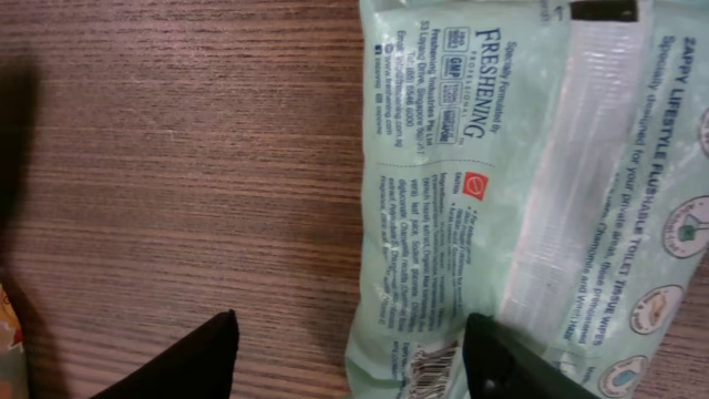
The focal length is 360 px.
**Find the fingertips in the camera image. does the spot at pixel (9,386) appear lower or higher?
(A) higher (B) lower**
B

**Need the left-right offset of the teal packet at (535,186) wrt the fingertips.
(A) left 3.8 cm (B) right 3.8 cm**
B

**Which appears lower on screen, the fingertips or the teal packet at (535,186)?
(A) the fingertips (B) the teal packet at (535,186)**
A

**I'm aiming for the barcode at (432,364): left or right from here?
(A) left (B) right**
B

